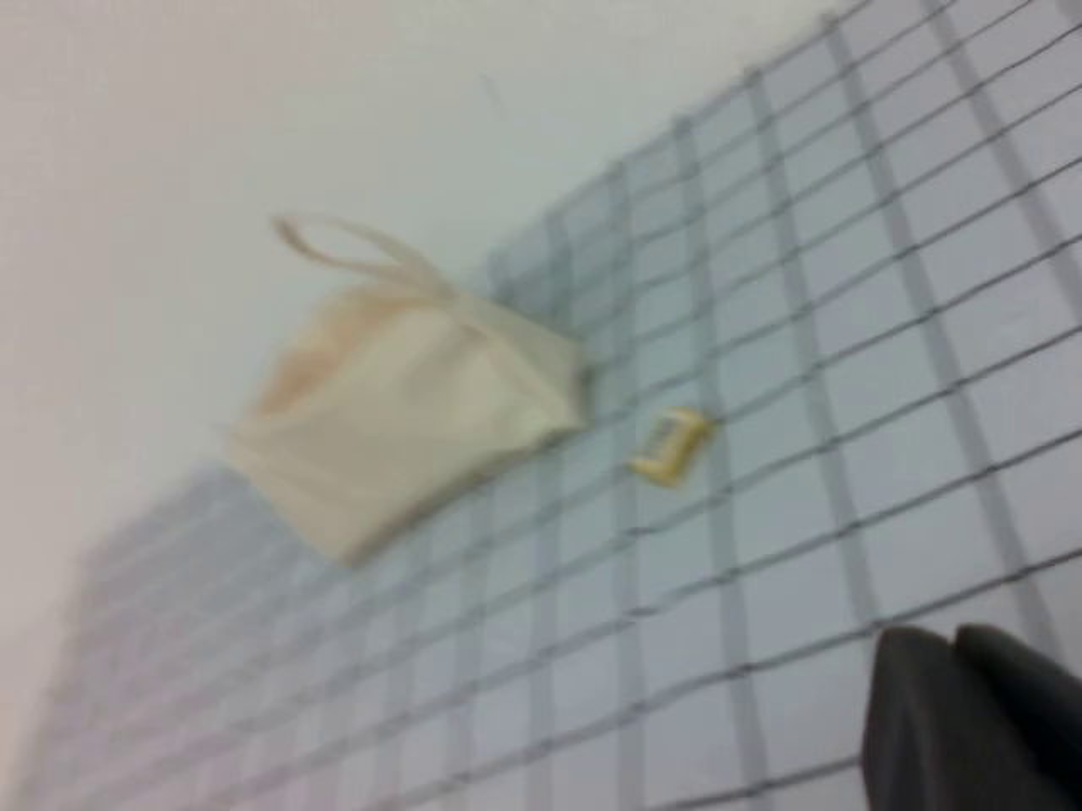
Depth to the case, please. A rough figure will do.
roughly 487 mm
Let me know the length of the eraser. A rough figure will do.
roughly 38 mm
How far is it from the case at pixel (404, 423) over to the eraser at pixel (673, 443)? A rough figure will do.
roughly 130 mm
